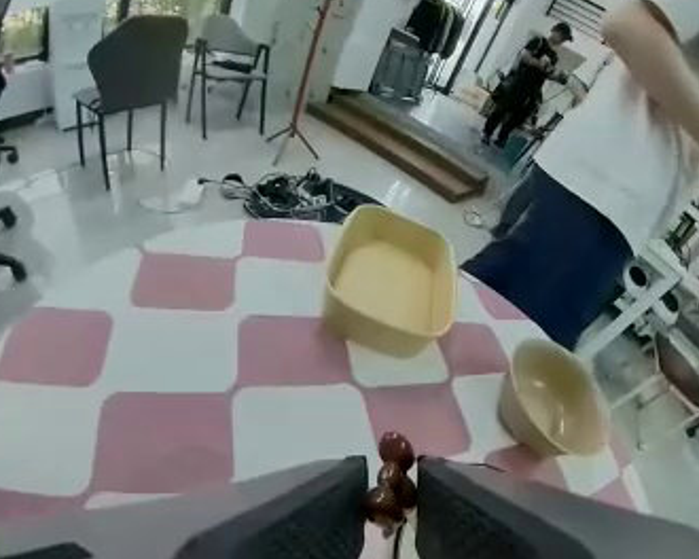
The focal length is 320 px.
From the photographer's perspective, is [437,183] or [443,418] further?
[437,183]

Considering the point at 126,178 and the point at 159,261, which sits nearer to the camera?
the point at 159,261

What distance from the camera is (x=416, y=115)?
334.0 centimetres

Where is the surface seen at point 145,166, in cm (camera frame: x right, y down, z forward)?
(-113.4, -62.3, 159.5)

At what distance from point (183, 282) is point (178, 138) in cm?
210.5

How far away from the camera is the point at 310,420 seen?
0.206 meters

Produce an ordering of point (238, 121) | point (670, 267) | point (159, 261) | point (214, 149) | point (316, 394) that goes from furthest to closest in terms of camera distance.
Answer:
point (238, 121) > point (214, 149) > point (670, 267) > point (159, 261) > point (316, 394)

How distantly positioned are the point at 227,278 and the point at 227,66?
220.6 cm

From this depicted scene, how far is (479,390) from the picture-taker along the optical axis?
260 millimetres

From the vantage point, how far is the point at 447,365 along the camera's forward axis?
0.272m

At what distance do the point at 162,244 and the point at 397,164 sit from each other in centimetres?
250.4

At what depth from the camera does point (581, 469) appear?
22.4 centimetres

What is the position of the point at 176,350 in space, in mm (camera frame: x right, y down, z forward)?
(-127, 50, 219)

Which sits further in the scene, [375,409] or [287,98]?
[287,98]

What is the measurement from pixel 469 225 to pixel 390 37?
2.484 meters

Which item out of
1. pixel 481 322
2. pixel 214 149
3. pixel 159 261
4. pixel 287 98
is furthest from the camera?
pixel 287 98

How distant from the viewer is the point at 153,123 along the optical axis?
194.3 cm

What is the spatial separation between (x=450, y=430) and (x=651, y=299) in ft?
4.565

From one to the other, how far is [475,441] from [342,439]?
0.364 ft

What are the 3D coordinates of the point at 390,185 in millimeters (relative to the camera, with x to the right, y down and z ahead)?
(291, -690, 2257)

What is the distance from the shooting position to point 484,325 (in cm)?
32.3

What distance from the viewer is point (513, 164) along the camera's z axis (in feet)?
10.844

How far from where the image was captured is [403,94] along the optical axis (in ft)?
12.260
